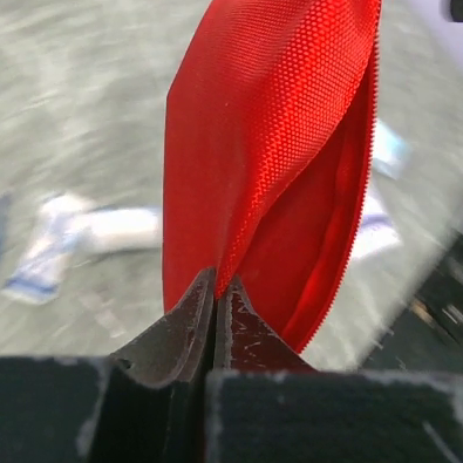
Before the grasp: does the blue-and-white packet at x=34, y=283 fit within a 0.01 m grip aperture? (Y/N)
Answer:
N
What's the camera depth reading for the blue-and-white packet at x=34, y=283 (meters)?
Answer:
About 0.341 m
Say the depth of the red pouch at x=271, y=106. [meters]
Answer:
About 0.111 m
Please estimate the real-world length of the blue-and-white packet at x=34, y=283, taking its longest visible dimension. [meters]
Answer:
About 0.091 m
